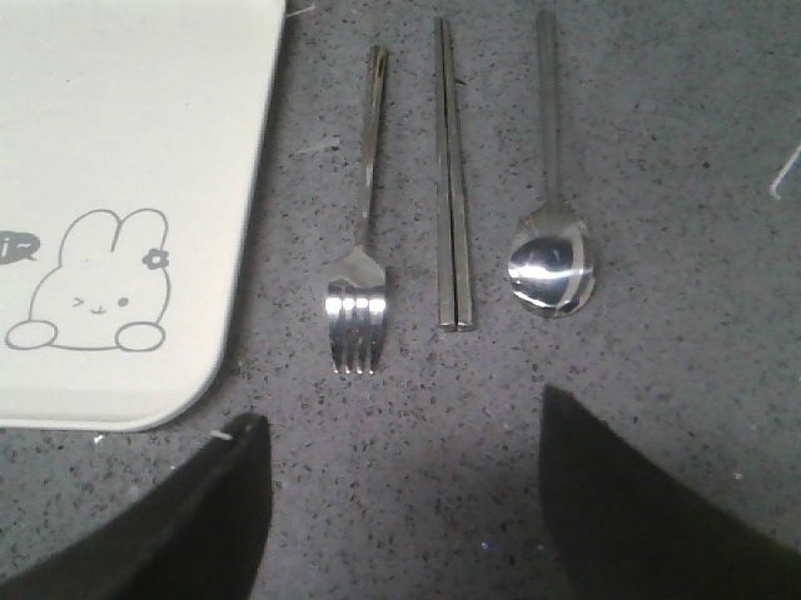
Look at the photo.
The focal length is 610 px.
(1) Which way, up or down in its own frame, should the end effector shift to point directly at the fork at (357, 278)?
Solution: down
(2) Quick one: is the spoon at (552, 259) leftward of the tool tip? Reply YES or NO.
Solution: NO
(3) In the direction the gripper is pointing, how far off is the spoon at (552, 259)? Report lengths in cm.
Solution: 15.8cm
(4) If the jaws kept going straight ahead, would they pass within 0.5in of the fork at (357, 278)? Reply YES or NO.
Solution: NO
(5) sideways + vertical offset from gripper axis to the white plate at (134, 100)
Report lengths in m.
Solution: left: 0.141m, up: 0.048m
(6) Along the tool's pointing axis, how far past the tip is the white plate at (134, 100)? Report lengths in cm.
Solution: 23.6cm
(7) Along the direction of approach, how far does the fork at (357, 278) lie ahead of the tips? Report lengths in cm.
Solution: 15.5cm
